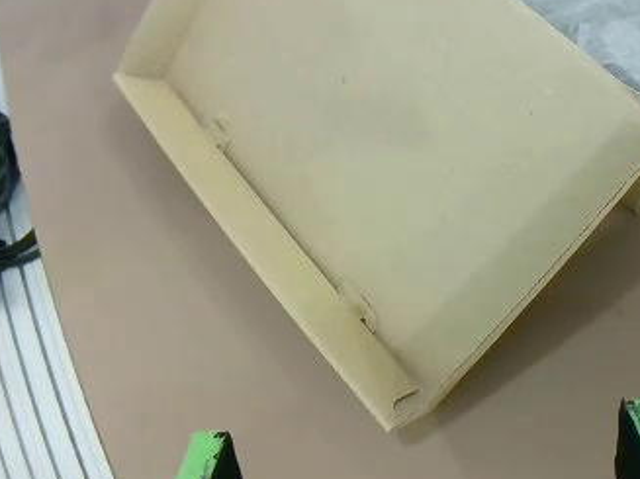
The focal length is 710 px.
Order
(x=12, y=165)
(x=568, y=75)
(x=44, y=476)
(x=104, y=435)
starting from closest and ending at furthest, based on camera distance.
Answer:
(x=568, y=75) → (x=104, y=435) → (x=44, y=476) → (x=12, y=165)

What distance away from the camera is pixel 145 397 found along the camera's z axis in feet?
1.525

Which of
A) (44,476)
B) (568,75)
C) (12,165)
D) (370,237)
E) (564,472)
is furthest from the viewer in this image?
(12,165)

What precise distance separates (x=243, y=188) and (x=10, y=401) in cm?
36.6

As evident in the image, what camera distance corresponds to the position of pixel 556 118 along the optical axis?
34.2 centimetres

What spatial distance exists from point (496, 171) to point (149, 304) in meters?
0.258

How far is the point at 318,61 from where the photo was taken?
1.464 feet

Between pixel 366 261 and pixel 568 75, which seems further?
pixel 366 261

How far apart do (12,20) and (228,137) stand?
314mm

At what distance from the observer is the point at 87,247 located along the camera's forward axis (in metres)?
0.519

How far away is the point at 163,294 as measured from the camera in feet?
1.597

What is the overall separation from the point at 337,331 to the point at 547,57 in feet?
0.644

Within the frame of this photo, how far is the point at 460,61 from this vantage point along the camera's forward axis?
0.377 meters

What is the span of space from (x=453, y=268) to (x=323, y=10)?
18.6 centimetres

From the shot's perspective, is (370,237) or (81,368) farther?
(81,368)

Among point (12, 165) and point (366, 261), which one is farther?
point (12, 165)

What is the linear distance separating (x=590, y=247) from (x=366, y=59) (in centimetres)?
18.0

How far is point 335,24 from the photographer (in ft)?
1.426

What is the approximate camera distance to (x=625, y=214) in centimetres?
41.4

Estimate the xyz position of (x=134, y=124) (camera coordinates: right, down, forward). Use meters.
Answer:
(-0.149, -0.090, 0.545)

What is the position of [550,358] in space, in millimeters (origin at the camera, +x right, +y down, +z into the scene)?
(135, 71, 399)

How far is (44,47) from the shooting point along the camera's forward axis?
1.999 ft

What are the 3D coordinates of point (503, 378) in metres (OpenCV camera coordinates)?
(0.107, 0.083, 0.403)
